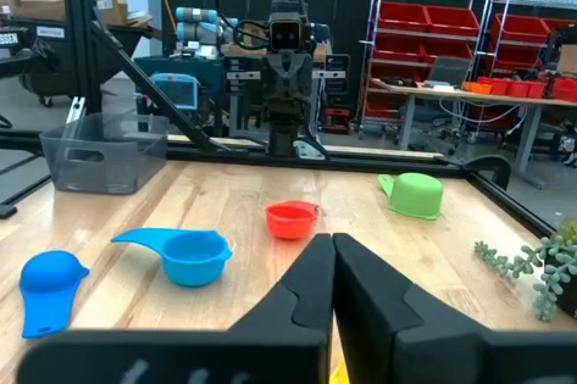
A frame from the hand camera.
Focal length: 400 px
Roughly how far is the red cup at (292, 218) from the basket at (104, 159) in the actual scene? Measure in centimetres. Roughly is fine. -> about 28cm
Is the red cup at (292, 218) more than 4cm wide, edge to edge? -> yes
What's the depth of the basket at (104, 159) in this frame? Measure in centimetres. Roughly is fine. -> about 55cm
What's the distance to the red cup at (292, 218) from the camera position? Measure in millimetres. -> about 502mm
